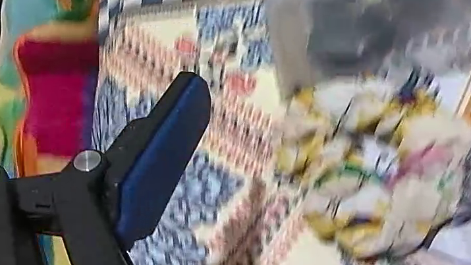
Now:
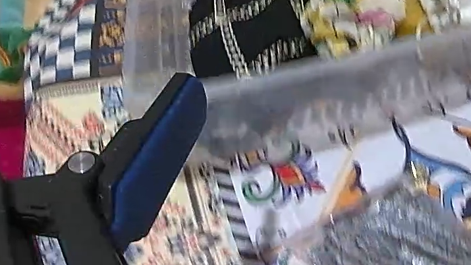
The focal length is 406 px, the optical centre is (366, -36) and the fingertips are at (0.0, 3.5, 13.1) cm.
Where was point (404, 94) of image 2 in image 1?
out of view
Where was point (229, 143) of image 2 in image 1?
[346, 61]
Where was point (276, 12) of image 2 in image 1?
out of view
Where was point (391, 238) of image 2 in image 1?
out of view
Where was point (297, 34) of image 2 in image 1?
out of view
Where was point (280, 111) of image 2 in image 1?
[402, 30]
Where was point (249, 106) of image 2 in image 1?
[371, 19]
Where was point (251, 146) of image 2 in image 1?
[369, 66]
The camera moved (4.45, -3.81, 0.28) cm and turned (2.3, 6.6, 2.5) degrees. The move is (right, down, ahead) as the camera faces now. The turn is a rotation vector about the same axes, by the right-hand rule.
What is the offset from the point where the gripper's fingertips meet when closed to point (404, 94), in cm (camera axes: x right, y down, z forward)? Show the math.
Match in image 1: out of view, so can't triangulate
Estimated depth ≈ 21.8 cm
Right of the camera ≈ 2.1 cm
Down from the camera ≈ 7.3 cm
Offset = (right, down, depth) - fingertips = (2.1, 7.3, 21.8) - (0.0, 3.5, 13.1) = (2.1, 3.8, 8.7) cm
Between the fingers? no
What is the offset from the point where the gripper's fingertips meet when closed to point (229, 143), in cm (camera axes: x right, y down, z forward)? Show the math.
Match in image 1: (346, 61)
Lens distortion: too large to triangulate
Estimated depth ≈ 18.5 cm
Right of the camera ≈ -7.0 cm
Down from the camera ≈ 9.2 cm
Offset = (right, down, depth) - fingertips = (-7.0, 9.2, 18.5) - (0.0, 3.5, 13.1) = (-7.0, 5.7, 5.4) cm
Between the fingers? no
